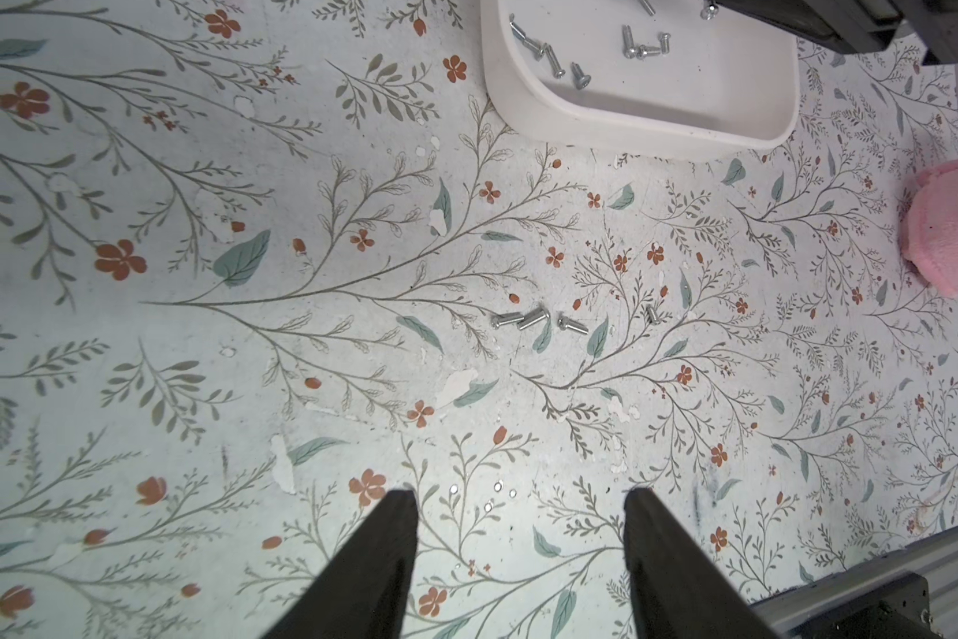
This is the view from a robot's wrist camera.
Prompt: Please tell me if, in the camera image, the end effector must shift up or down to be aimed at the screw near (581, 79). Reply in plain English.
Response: Shift up, then it points at the screw near (581, 79).

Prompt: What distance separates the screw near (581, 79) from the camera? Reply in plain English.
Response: I'd estimate 29 centimetres.

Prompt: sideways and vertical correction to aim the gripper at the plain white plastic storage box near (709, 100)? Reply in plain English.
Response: Adjust 16 centimetres right and 7 centimetres up.

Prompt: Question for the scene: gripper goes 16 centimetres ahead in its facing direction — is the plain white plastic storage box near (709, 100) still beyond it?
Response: yes

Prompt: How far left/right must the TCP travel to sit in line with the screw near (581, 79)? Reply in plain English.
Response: Probably 4 centimetres right.

